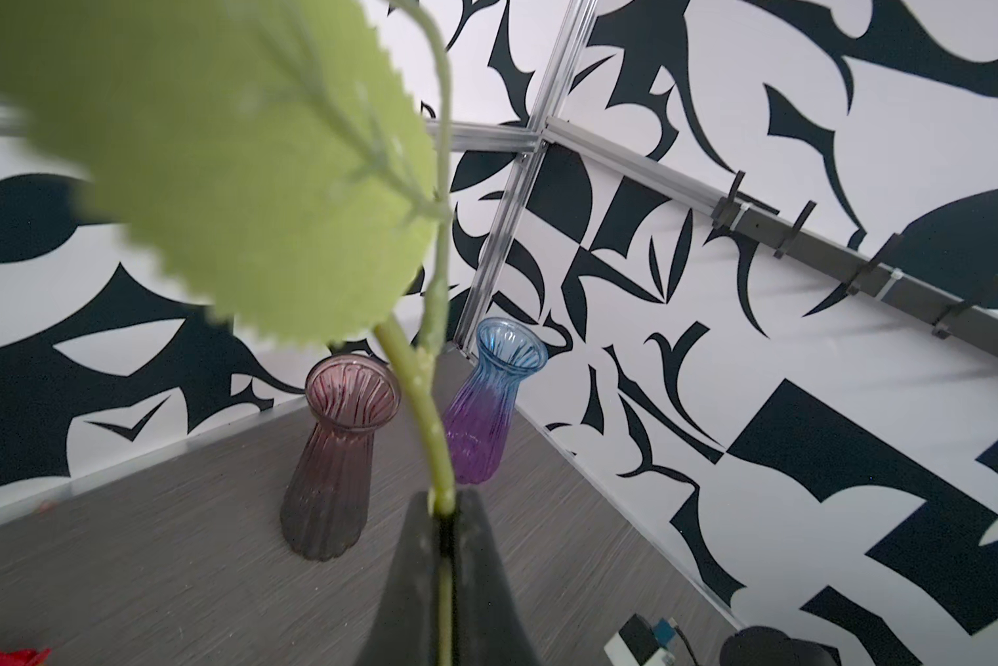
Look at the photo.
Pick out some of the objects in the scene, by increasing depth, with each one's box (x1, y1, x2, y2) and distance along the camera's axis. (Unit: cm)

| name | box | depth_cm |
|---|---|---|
| black plastic object | [619, 613, 662, 666] | 41.1 |
| pink glass vase | [280, 354, 400, 561] | 47.3 |
| blue purple glass vase | [444, 317, 549, 484] | 61.9 |

